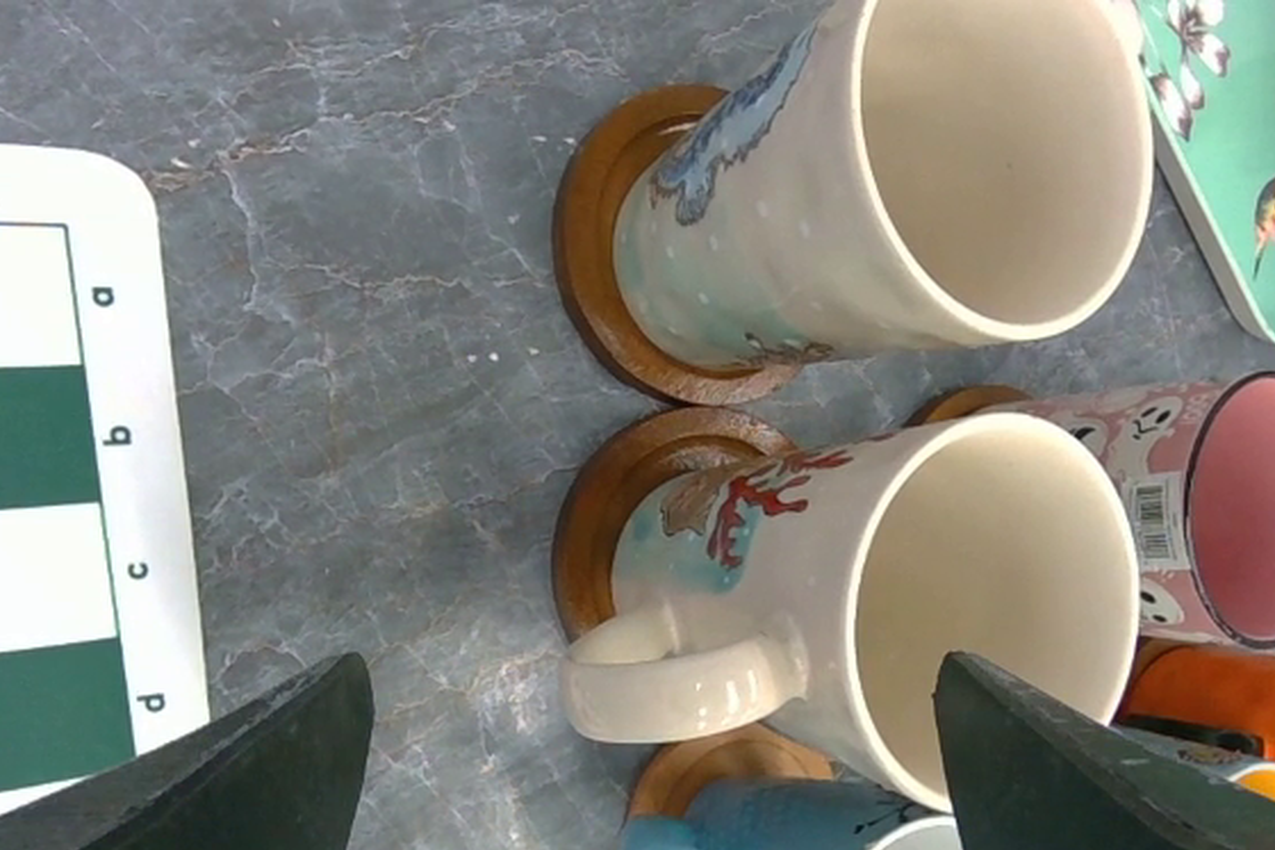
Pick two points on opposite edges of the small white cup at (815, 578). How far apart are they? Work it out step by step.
Physical size ≈ 15.0 cm
Endpoints: (622, 539), (1133, 644)
Size in pixels = √((1133 − 622)² + (644 − 539)²) = 522 px
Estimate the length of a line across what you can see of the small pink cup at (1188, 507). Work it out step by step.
Physical size ≈ 7.9 cm
Endpoints: (1174, 382), (1204, 638)
Size in pixels = √((1204 − 1174)² + (638 − 382)²) = 258 px
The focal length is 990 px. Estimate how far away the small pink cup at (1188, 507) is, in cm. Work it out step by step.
Depth = focal length × physical size / size in pixels = 990 × 7.9 / 258 = 30.3 cm
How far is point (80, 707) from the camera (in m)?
0.266
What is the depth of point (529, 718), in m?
0.327
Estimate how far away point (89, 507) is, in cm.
26.5
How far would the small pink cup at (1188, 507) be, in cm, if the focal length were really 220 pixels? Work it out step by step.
Depth = focal length × physical size / size in pixels = 220 × 7.9 / 258 = 6.7 cm
